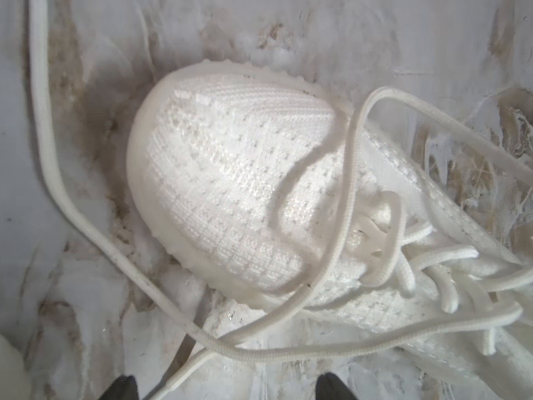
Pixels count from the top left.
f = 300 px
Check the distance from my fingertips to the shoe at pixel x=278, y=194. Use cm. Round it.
6 cm
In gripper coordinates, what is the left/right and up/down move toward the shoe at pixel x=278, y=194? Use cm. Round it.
2 cm right / 5 cm up
